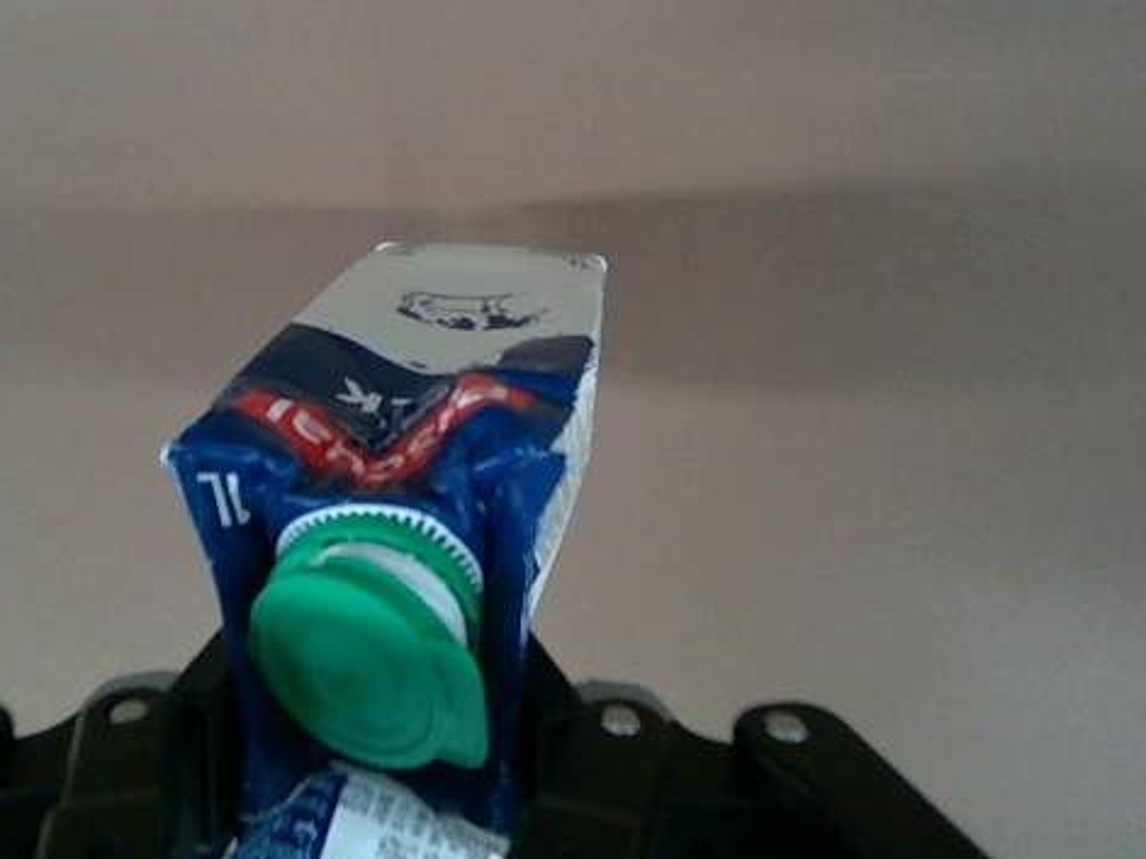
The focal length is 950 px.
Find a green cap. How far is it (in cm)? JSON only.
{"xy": [366, 609], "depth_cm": 11.4}
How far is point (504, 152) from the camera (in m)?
0.374
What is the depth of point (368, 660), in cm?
11.6
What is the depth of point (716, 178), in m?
0.367
